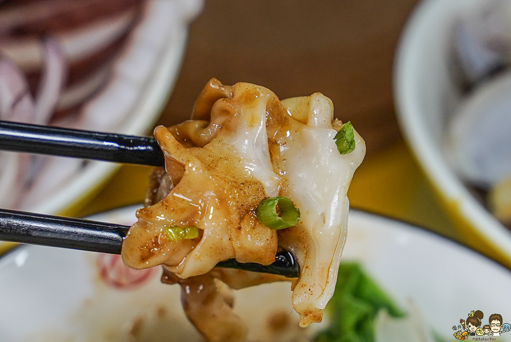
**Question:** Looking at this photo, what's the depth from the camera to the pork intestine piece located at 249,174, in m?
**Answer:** Around 0.128 meters.

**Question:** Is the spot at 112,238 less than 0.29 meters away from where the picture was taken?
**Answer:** Yep.

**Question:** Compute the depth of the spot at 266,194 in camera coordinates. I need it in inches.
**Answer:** Depth: 5.0 inches.

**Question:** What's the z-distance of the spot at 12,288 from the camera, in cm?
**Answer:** Looks like 15.2 centimeters.

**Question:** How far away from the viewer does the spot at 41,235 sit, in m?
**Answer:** That's 0.123 meters.

